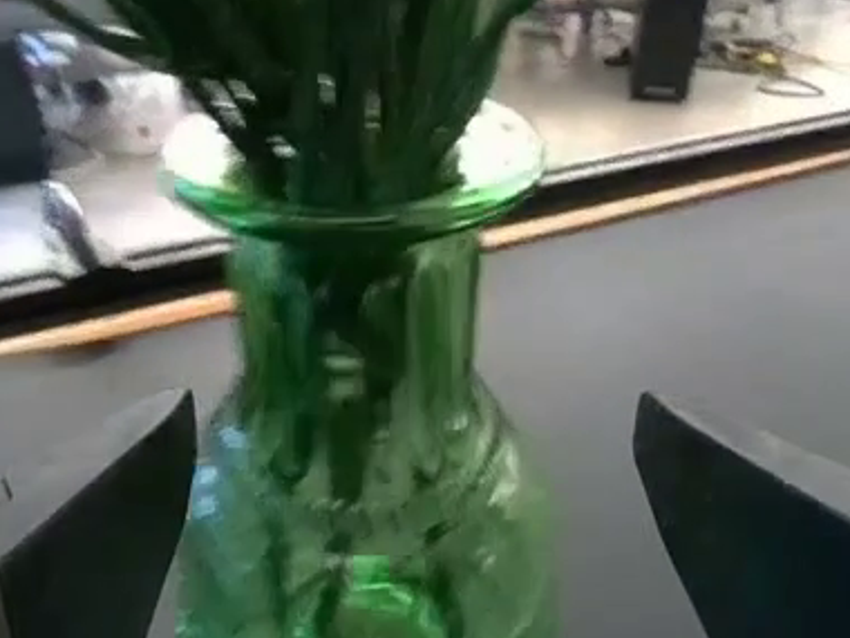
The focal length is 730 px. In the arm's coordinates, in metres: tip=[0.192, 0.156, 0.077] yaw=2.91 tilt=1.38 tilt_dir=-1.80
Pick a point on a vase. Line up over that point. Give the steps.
Vase: pixel (365, 556)
Where the gripper would land: (423, 490)
Offset right in the picture ≈ -0.010 m
Offset up in the picture ≈ -0.001 m
Picture right, in the arm's axes = (cos(yaw), sin(yaw)) = (cos(2.91), sin(2.91)) = (-0.973, 0.230)
Picture up, in the arm's axes = (-sin(yaw), cos(yaw)) = (-0.230, -0.973)
Move = offset right × picture right + offset up × picture up = -0.010 × (-0.973, 0.230) + (-0.001) × (-0.230, -0.973) = (0.010, -0.001) m
Goal = tip + move = (0.192, 0.156) + (0.010, -0.001) = (0.202, 0.155) m
Length of the move = √(0.010² + (-0.001)²) = 0.010 m
Lined up before the move (within 0.02 m)? 0.010 < 0.02, so yes
